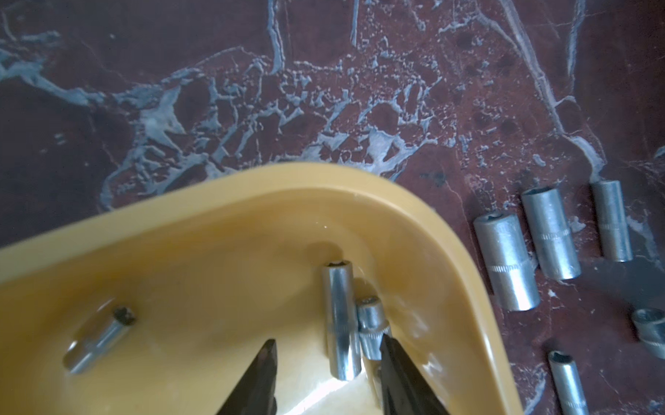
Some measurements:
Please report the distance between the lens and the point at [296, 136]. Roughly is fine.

roughly 0.12 metres

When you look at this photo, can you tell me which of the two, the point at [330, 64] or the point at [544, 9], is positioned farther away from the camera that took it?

the point at [544, 9]

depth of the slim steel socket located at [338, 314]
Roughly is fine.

roughly 0.11 metres

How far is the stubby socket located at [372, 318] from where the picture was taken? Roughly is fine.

roughly 0.11 metres

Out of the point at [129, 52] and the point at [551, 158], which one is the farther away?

the point at [551, 158]

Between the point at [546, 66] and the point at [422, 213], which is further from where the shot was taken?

the point at [546, 66]

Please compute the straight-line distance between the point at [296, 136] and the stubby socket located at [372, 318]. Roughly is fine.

roughly 0.09 metres

